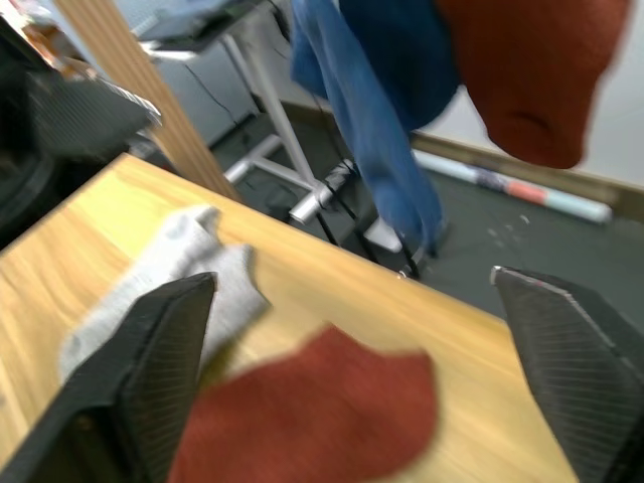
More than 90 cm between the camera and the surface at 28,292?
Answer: no
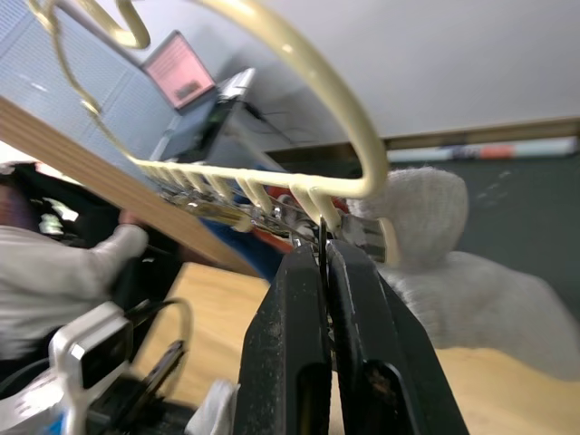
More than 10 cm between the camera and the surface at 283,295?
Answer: no
